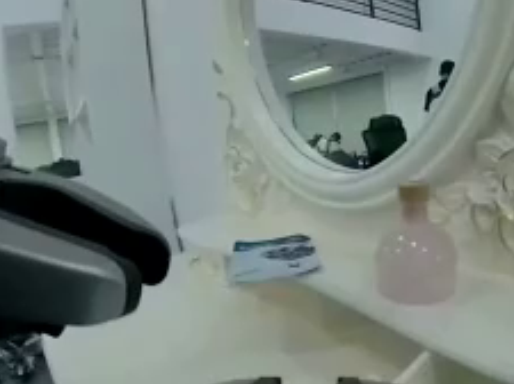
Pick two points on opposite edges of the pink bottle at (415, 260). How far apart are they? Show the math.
Real size ≈ 10.6 cm
Opposite edges: (415, 184), (415, 302)
Size in the image = 302 - 184 = 118 px
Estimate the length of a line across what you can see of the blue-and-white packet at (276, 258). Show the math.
Real size ≈ 11.8 cm
Opposite edges: (227, 263), (318, 254)
Size in the image = sqrt((318 - 227)^2 + (263 - 254)^2) = 91 px
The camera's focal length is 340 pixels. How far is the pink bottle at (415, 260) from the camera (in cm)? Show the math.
Depth = focal length * real size / size in the image = 340 * 10.6 / 118 = 30.5 cm
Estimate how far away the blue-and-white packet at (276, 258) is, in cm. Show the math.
Depth = focal length * real size / size in the image = 340 * 11.8 / 91 = 44.1 cm
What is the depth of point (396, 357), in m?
0.356
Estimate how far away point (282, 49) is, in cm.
55.6
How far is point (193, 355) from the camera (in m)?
0.406
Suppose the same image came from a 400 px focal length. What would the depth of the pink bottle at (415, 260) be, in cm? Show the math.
Depth = focal length * real size / size in the image = 400 * 10.6 / 118 = 35.9 cm
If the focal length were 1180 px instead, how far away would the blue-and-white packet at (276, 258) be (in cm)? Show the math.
Depth = focal length * real size / size in the image = 1180 * 11.8 / 91 = 153.0 cm
